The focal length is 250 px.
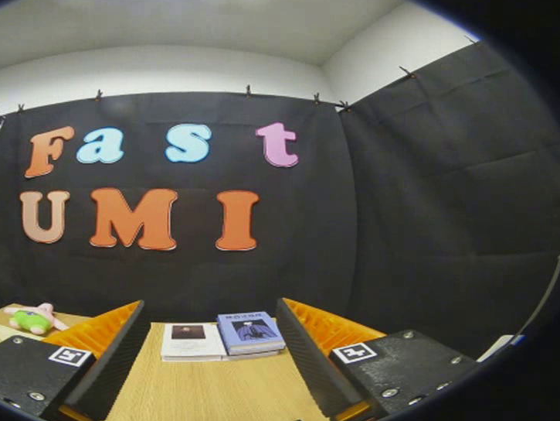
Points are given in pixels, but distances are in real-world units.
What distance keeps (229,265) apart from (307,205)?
17.82 inches

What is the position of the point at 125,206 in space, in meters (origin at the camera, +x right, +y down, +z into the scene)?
(-0.604, -0.023, 0.864)

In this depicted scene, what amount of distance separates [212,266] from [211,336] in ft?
1.088

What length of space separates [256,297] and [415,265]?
69.3 cm

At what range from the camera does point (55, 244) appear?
729 millimetres

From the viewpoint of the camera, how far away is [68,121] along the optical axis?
81.6cm

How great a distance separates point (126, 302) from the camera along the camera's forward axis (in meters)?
0.803

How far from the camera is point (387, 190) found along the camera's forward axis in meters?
1.086

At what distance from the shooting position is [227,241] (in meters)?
0.986

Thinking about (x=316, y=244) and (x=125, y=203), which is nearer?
(x=125, y=203)

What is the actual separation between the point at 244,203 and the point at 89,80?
59.08 inches

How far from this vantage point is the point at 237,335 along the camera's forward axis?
0.629 metres

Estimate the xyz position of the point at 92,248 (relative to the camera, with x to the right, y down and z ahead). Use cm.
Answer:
(-73.3, 17.3, 79.0)

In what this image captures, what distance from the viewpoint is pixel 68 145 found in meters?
0.806

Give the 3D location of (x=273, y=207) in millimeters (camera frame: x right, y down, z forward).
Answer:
(-28, -17, 1073)

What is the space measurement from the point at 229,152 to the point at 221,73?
3.613 feet

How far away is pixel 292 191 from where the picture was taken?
1116 millimetres

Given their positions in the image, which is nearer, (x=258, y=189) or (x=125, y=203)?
(x=125, y=203)

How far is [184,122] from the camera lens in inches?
39.70

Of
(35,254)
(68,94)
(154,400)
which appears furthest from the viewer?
(68,94)

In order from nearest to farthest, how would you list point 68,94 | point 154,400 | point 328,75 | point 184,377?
point 154,400, point 184,377, point 68,94, point 328,75

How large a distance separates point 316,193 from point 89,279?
1.076 m

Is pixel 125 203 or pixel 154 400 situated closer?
pixel 154 400
